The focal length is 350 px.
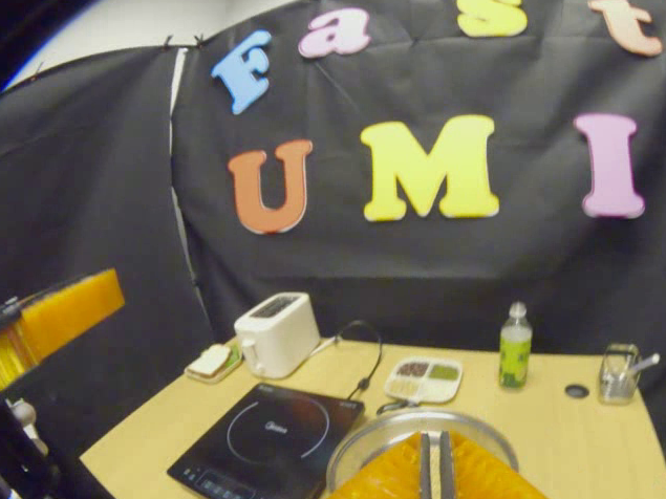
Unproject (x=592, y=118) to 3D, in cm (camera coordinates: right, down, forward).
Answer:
(58.6, -41.1, 59.8)

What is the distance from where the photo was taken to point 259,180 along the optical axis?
1.055 m

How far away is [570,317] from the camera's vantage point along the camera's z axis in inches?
27.82

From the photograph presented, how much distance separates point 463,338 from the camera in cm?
85.9

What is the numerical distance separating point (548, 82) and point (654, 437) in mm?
955

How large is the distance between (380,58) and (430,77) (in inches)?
6.80

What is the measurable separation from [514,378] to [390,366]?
0.999 ft

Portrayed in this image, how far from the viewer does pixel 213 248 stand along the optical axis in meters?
1.155

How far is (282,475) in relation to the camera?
0.404 meters

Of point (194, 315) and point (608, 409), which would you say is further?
point (194, 315)

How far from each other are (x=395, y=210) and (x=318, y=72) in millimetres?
558

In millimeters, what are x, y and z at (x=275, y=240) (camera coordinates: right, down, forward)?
(-185, -36, 1068)

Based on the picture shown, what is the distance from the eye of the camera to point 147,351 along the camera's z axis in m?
0.955

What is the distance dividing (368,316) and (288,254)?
327 millimetres

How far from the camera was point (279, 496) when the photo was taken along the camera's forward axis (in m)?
0.360

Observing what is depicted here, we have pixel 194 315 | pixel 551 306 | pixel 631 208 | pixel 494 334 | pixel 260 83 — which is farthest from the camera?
pixel 194 315

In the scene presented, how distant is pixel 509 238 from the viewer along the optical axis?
2.502 feet

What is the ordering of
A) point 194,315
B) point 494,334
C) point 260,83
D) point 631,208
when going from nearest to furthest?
1. point 631,208
2. point 494,334
3. point 260,83
4. point 194,315

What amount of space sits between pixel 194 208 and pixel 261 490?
1065mm

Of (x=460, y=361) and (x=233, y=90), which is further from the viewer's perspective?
(x=233, y=90)

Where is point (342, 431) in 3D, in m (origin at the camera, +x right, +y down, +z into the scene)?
(-0.002, 0.343, 0.497)

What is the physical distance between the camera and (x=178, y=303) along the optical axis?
1119 mm
